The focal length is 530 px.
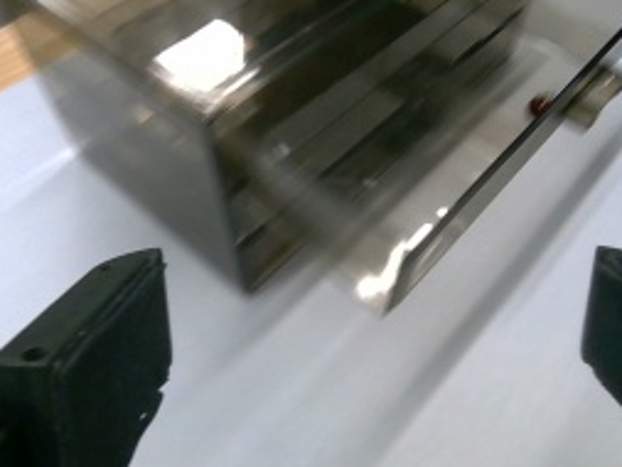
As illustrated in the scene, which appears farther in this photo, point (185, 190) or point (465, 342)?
point (465, 342)

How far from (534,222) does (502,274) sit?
37 mm

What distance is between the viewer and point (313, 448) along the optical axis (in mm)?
200

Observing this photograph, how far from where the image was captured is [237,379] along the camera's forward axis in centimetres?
21.7

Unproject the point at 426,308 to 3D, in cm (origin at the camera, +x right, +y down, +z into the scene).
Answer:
(5.1, 3.3, 23.5)

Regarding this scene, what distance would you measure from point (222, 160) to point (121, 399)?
10.3 centimetres

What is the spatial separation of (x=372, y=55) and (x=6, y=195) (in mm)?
199

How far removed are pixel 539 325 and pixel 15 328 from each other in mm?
228

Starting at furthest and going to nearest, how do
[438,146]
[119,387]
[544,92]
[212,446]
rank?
[544,92] → [438,146] → [212,446] → [119,387]

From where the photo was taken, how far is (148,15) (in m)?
0.190

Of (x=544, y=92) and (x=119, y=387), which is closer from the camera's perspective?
(x=119, y=387)

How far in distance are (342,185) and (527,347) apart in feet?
0.370

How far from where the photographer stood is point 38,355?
0.065 meters

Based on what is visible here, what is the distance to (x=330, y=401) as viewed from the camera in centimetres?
21.1

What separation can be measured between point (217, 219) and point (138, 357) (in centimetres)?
11.7

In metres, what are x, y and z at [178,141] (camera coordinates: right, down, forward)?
(-0.044, -0.030, 0.176)

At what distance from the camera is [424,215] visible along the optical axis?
266 mm

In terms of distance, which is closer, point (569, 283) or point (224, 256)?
point (224, 256)

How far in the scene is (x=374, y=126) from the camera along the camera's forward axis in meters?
0.248

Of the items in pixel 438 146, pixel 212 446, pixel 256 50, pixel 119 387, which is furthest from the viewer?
pixel 438 146

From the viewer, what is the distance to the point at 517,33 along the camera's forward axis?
32.6 cm

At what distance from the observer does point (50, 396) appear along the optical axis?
62 millimetres

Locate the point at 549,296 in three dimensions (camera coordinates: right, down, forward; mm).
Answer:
(108, 28, 238)
